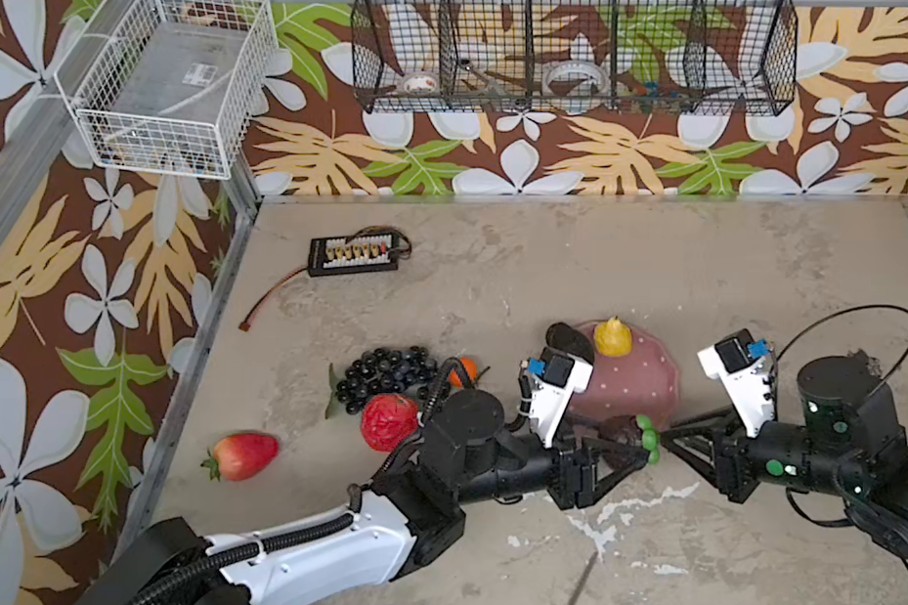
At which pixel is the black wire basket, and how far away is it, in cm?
(448, 34), 98.4 cm
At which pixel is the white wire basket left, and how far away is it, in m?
(166, 77), 0.863 m
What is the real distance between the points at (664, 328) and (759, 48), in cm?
41.9
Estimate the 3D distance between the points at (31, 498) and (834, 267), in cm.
109.1
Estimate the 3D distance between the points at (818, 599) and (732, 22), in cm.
73.7
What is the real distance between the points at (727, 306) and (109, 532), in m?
0.881
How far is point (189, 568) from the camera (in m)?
0.473
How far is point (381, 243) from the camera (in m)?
1.141
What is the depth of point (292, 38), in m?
1.020
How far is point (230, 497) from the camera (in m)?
0.904
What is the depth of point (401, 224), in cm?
118.6
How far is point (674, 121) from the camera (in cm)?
114.6
